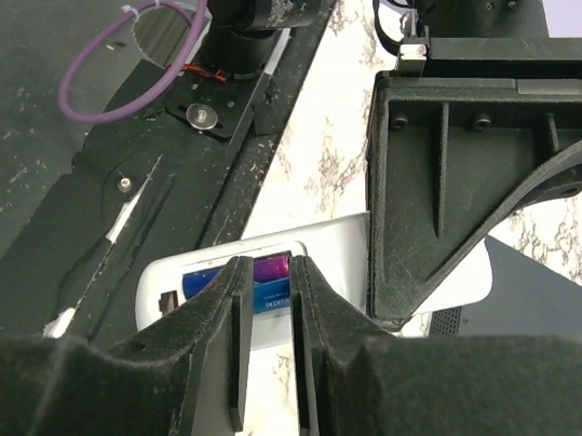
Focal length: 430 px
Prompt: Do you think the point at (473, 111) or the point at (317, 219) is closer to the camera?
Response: point at (473, 111)

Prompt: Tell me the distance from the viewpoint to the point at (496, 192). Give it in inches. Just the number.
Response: 6.1

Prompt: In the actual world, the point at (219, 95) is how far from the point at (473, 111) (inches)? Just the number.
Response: 12.4

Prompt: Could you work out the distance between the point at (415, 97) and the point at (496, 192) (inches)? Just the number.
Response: 1.8

